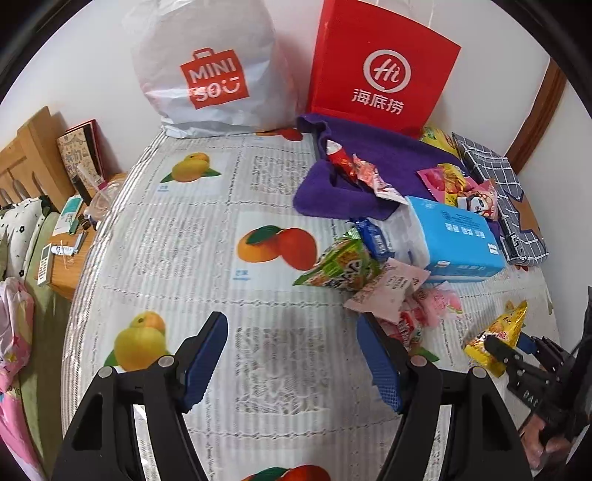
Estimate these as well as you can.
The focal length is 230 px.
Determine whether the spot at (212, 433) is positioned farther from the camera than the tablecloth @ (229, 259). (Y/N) N
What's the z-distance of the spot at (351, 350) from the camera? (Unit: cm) About 18.8 cm
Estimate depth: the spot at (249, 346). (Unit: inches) About 7.1 in
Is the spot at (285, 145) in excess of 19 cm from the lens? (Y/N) Y
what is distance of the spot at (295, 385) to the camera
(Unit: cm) About 16.6 cm
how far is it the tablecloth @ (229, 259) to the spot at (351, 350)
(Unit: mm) About 145 mm
